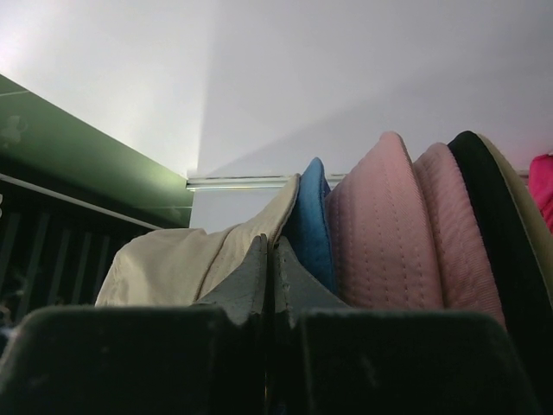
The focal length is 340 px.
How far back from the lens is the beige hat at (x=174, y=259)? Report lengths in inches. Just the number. 7.8
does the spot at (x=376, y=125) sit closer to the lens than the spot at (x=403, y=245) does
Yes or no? No.
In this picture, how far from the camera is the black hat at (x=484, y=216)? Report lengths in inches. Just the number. 5.1
